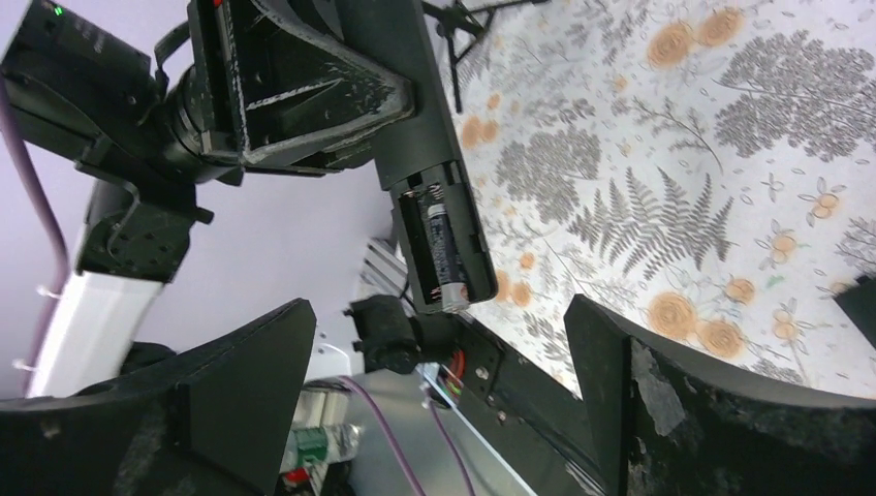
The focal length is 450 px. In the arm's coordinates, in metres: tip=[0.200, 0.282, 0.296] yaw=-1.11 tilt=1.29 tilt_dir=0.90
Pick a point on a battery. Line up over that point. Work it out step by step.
Battery: pixel (451, 289)
Where the gripper would land: (788, 321)
Gap right in the picture ≈ -0.016 m
Gap up in the picture ≈ 0.008 m
Picture right, in the arm's axes = (cos(yaw), sin(yaw)) = (cos(-1.11), sin(-1.11)) = (0.445, -0.896)
Picture up, in the arm's axes = (-sin(yaw), cos(yaw)) = (0.896, 0.445)
Move = gap right × picture right + gap up × picture up = -0.016 × (0.445, -0.896) + 0.008 × (0.896, 0.445) = (0.000, 0.018) m
Target = tip + move = (0.200, 0.282) + (0.000, 0.018) = (0.200, 0.300) m
Distance to move = √(0.000² + 0.018²) = 0.018 m
Already lined up (within 0.02 m)? 0.018 < 0.02, so yes
